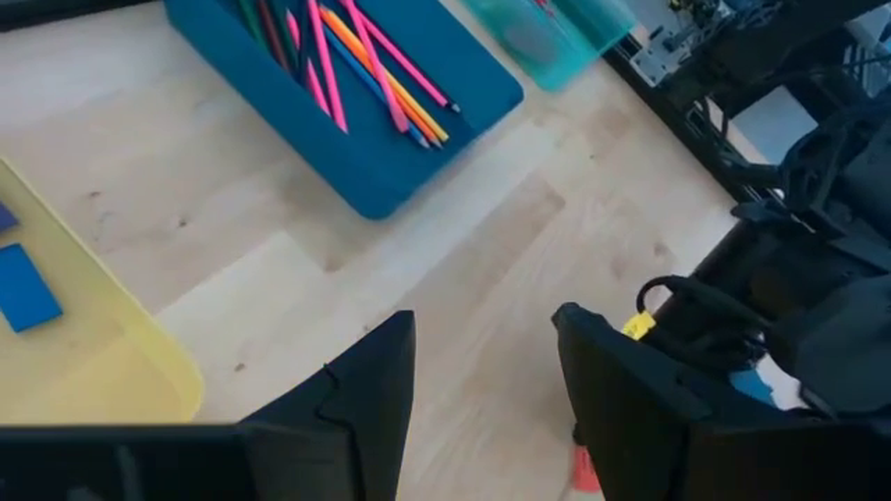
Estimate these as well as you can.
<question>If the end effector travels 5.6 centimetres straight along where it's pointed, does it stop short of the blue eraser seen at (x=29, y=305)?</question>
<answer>Yes.</answer>
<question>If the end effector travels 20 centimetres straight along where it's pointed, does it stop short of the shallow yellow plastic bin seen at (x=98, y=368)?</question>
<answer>No.</answer>
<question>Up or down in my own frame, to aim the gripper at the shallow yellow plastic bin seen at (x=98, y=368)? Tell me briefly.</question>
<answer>It's down in the gripper's frame.</answer>
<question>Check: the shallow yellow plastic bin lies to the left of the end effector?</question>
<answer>Yes.</answer>
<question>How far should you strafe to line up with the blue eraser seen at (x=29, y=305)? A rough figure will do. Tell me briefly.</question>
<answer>I'd say 23 centimetres to the left.</answer>
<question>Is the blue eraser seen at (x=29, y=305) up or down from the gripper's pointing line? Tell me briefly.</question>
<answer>The gripper should go down.</answer>
